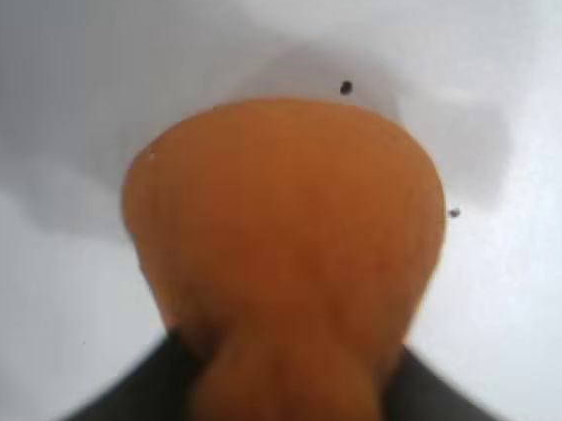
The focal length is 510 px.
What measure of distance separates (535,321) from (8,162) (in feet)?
0.701

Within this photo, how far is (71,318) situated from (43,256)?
3.1 centimetres

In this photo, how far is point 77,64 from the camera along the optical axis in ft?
0.587

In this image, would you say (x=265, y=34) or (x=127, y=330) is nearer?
(x=265, y=34)

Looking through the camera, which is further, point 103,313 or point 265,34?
point 103,313

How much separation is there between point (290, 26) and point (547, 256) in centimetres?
12.5

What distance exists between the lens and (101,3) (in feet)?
0.557

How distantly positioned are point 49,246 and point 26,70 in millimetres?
70

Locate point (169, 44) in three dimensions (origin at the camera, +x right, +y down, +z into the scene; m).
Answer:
(-0.038, -0.057, 0.172)

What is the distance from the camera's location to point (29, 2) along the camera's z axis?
0.171 metres

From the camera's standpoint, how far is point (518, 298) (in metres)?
0.200

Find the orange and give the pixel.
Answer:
(286,210)

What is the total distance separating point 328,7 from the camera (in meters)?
0.161

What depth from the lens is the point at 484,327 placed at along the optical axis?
0.207 meters

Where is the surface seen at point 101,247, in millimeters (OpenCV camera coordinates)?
(-72, 15, 206)

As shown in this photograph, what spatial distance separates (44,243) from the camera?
8.20 inches

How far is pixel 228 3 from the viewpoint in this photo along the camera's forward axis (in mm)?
165
